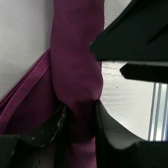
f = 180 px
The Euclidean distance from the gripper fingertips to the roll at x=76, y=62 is 0.04 m.
